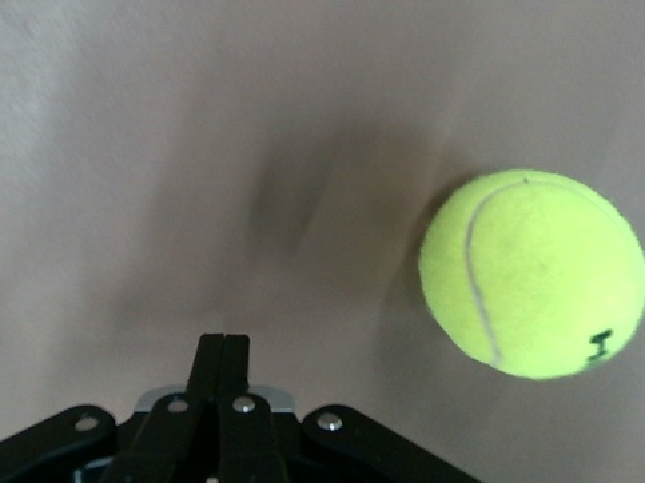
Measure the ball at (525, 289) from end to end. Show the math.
Real size ≈ 5.9 cm
Edges: (488, 365), (579, 183)
Apparent size = √((579 - 488)² + (365 - 183)²) = 203 px
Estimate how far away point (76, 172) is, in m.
0.152
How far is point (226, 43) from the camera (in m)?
0.153
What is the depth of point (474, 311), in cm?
14.5
